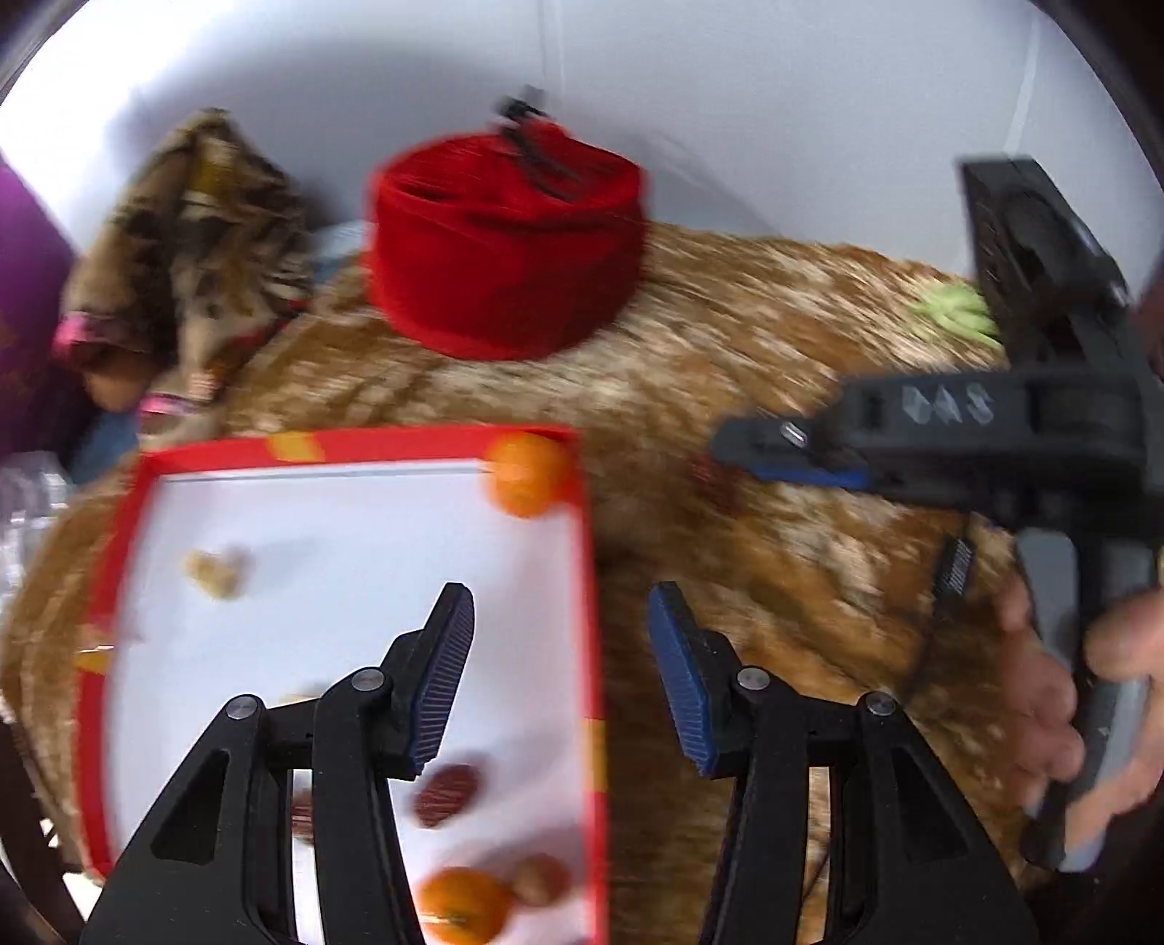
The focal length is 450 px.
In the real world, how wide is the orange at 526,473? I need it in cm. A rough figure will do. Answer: 3
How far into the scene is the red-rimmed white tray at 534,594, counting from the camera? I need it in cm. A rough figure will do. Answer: 17
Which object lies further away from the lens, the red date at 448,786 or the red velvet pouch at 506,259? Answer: red velvet pouch
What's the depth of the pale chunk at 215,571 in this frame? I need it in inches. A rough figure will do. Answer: 6
